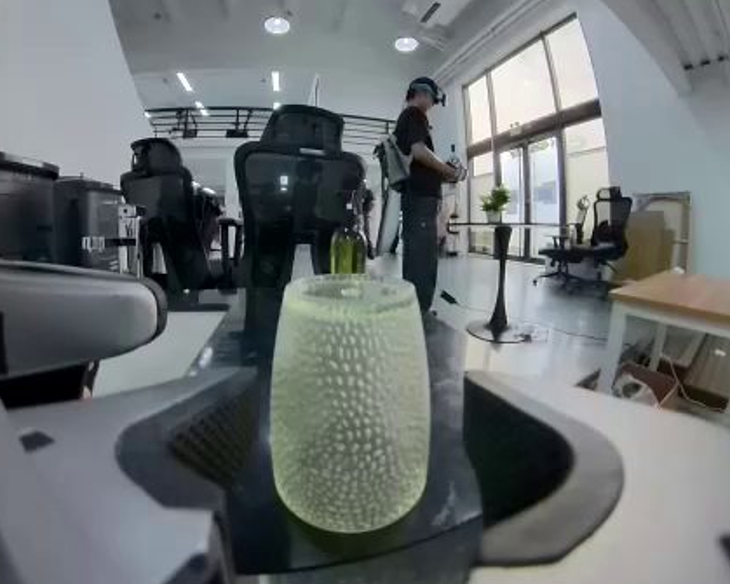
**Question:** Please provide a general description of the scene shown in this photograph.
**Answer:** The photograph shows a bright indoor workspace with office chairs, tables and tall windows. A textured, translucent vessel stands on a dark surface between the gripper's jaws in the foreground. A person wearing dark clothing and headgear stands in the background.

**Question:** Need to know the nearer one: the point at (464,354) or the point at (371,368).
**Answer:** The point at (371,368).

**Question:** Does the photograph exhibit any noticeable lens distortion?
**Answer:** Yes, wide-angle curvature is visible.

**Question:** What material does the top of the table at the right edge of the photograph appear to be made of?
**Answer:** Wood or a wood-like material.

